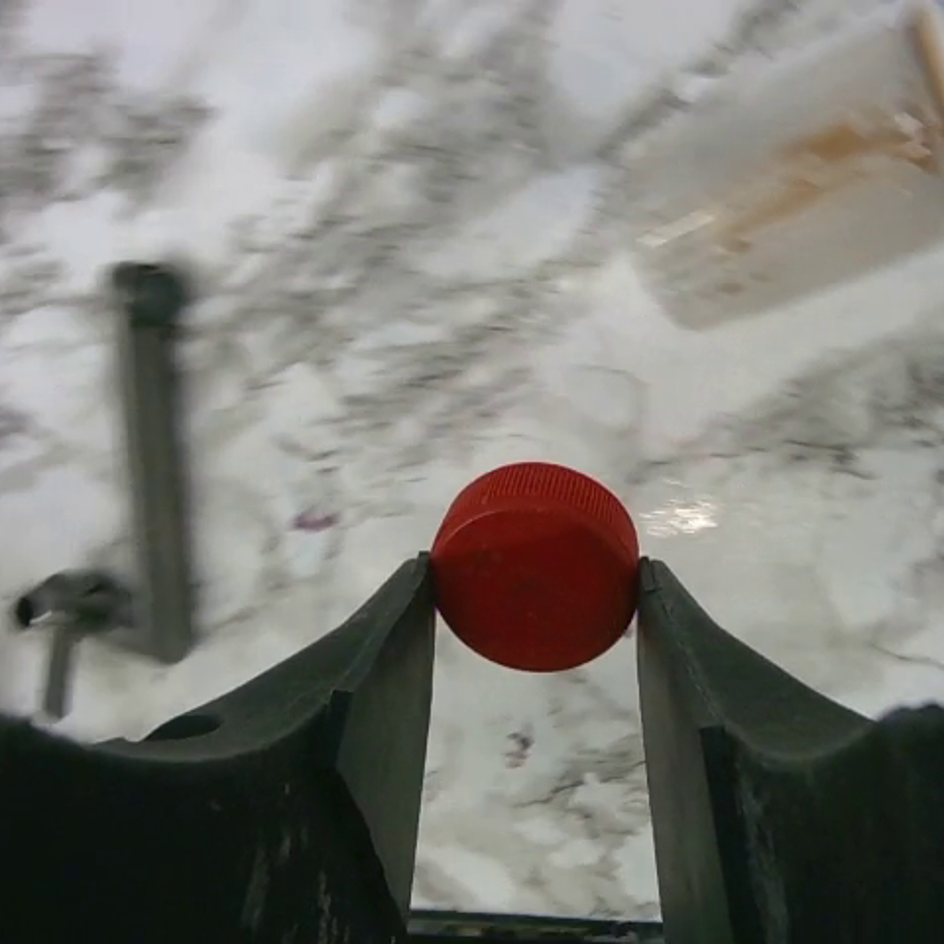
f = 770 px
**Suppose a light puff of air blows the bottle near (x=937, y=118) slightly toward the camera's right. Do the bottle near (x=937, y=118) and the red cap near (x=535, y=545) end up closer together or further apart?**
further apart

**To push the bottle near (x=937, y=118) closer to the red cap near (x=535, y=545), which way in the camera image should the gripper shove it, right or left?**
left

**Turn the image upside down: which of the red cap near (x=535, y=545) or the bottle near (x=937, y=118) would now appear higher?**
the red cap

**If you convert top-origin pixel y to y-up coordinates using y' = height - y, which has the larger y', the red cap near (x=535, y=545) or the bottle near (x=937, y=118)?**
the bottle

